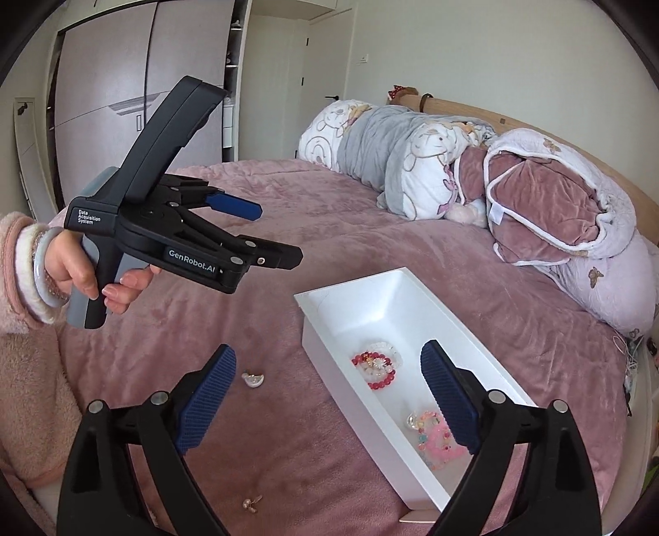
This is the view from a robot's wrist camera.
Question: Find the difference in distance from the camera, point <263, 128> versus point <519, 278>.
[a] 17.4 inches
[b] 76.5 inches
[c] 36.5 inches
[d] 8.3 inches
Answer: b

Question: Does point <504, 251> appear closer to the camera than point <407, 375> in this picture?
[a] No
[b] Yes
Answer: a

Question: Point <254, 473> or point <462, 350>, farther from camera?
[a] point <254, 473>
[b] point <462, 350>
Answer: b

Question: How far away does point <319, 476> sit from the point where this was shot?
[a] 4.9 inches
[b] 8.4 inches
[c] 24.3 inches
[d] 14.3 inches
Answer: b

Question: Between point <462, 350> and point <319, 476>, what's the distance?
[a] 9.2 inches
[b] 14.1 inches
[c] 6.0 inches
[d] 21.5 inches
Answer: a

